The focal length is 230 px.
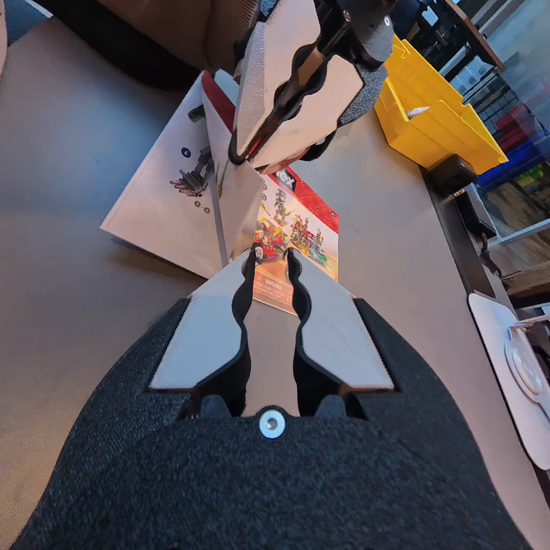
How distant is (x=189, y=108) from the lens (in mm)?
200

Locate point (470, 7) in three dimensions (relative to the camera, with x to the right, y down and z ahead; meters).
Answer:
(3.758, -5.133, 4.429)

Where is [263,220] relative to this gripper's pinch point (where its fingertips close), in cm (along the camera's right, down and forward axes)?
(-1.1, -3.7, 6.8)

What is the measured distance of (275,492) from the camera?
42 millimetres

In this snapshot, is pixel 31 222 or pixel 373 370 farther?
pixel 31 222

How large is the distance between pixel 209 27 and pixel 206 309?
0.274 metres

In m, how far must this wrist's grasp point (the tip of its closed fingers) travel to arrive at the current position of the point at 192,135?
0.138

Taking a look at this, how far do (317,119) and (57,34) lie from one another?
245 millimetres

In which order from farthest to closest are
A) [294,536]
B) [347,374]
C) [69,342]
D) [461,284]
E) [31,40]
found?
[461,284] > [31,40] > [69,342] > [347,374] > [294,536]

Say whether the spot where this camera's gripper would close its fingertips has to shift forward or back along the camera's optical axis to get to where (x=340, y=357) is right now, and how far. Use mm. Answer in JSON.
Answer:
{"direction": "back", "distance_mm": 82}

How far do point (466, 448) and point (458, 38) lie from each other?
3961 mm

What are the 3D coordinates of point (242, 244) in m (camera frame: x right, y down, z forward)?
(-0.020, -0.019, 0.146)

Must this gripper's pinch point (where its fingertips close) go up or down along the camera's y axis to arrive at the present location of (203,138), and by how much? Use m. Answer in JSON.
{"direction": "up", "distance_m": 0.101}

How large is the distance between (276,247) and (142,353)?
157mm

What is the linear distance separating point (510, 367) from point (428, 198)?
32.2 centimetres

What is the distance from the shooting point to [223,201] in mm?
143

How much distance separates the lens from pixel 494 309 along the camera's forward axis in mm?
397

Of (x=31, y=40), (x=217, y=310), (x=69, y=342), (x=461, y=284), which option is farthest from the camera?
(x=461, y=284)

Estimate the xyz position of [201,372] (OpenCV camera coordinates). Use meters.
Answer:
(-0.021, 0.028, 0.066)

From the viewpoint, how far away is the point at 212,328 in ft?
0.265

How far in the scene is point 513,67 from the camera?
3.679 m

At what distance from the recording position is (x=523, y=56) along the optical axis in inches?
141.34

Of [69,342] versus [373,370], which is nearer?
[373,370]

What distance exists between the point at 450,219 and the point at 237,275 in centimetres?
55.4

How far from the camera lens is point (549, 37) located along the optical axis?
3.342m

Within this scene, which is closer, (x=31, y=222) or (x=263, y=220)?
(x=31, y=222)

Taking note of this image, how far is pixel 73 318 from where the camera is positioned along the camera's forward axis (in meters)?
0.125
